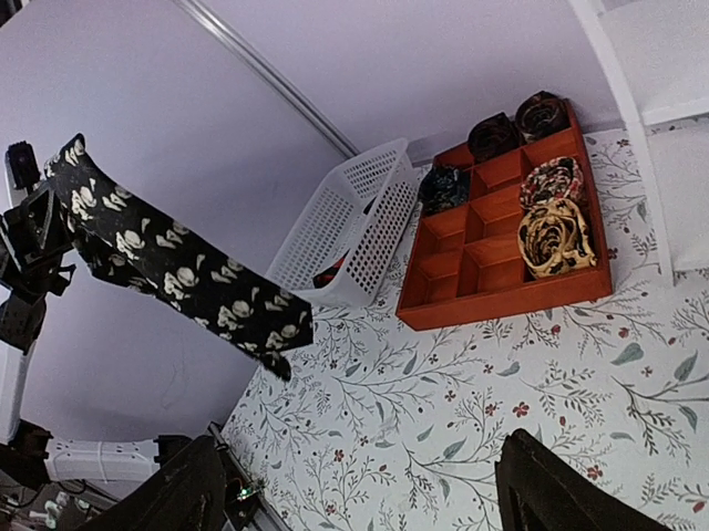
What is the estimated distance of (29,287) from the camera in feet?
1.14

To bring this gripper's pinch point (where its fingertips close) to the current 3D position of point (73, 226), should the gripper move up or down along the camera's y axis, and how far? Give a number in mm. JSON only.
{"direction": "up", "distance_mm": 89}

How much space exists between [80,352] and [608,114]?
1.03 metres

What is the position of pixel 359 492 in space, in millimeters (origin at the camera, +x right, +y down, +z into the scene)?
(4, 281, 404)

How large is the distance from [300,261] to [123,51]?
0.62m

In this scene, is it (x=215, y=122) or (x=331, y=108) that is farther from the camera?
(x=331, y=108)

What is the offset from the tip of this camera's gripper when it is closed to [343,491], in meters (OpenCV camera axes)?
(-0.017, 0.238, 0.327)

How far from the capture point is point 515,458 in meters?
0.08

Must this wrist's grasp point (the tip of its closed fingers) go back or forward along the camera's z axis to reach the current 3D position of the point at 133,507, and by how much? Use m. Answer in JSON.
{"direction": "back", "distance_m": 0.038}

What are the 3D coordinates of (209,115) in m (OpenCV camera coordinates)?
(-0.323, -0.326, 0.748)

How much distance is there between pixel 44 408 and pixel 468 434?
77.7 cm

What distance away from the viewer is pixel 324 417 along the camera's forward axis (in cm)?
53.6

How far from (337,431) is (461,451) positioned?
20.2 cm

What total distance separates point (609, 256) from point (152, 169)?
795 mm

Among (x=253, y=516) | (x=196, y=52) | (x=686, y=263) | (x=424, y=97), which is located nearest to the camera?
(x=686, y=263)

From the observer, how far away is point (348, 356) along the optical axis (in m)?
0.59

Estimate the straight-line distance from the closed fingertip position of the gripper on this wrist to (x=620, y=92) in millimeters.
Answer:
235

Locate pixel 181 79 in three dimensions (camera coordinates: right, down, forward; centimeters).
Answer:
(-38.5, -40.5, 70.3)

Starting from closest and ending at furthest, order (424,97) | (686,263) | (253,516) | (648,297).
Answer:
1. (686,263)
2. (648,297)
3. (253,516)
4. (424,97)

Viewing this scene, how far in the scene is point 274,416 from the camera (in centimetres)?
62.0

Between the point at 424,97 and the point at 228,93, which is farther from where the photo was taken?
the point at 228,93

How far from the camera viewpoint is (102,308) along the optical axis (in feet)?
2.07

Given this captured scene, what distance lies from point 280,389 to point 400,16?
0.69 m

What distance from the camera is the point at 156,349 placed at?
696 mm

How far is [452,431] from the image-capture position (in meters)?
0.38

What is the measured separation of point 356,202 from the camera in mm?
866

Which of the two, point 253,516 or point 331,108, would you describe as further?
point 331,108
